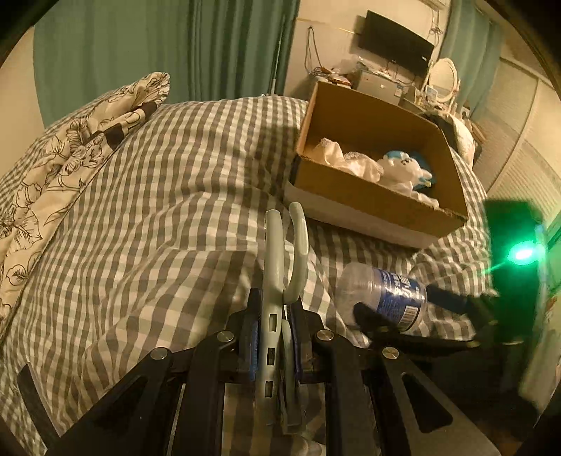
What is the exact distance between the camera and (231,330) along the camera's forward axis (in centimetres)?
8.1

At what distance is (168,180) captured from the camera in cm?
23.3

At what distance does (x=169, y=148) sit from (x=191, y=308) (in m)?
0.220

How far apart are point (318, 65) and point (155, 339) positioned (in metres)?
2.130

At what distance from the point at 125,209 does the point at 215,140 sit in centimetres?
15.0

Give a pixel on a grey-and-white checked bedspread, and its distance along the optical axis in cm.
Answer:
(168, 225), 20.9 cm

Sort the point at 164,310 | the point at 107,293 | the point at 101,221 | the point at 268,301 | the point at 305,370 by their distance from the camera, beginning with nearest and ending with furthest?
the point at 305,370 < the point at 268,301 < the point at 164,310 < the point at 107,293 < the point at 101,221

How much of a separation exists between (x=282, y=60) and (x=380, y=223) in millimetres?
2008

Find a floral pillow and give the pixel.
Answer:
(70,154)

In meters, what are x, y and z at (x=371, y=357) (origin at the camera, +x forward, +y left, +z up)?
(0.066, -0.037, -0.044)

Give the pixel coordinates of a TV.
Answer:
[396, 42]

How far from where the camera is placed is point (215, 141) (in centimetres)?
26.1

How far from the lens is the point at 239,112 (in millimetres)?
303

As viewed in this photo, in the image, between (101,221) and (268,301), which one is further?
(101,221)

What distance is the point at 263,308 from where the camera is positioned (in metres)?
0.091

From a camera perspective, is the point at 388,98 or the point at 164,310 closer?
the point at 164,310

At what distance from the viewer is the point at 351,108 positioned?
0.898ft

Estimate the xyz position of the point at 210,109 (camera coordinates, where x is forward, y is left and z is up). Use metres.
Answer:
(0.285, 0.098, 0.205)

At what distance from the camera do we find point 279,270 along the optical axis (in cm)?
9.9

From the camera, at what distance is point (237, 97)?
1741 mm
